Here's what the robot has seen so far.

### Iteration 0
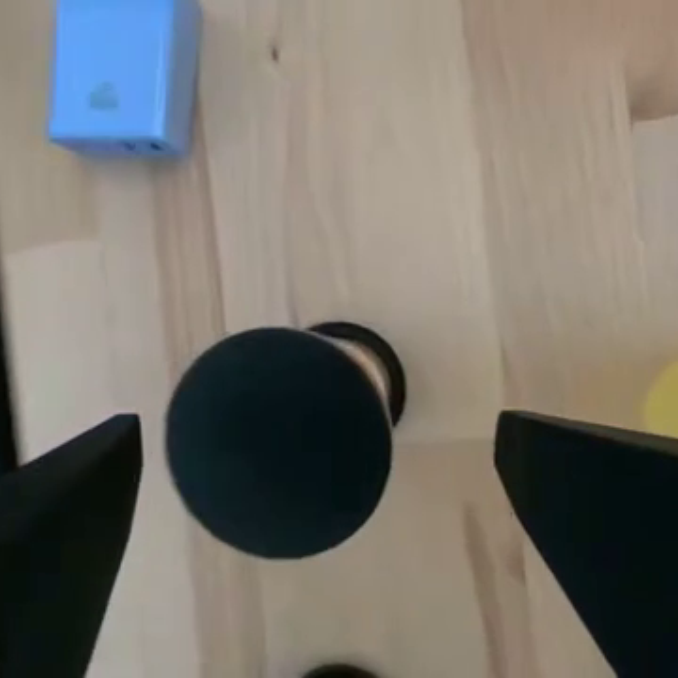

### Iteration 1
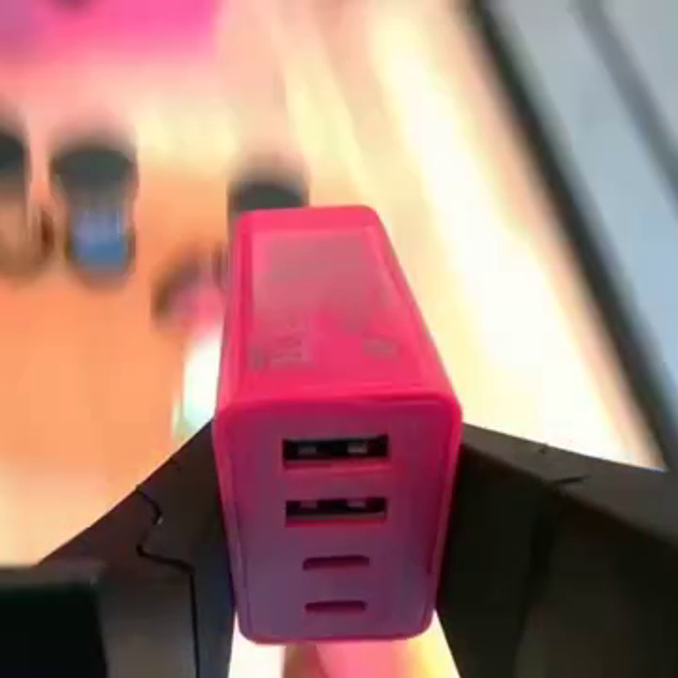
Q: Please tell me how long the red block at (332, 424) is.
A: 0.070 meters
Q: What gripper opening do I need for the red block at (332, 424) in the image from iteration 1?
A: 0.029 meters
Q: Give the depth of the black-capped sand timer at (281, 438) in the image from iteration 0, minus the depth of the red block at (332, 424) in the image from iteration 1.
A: 0.037 meters
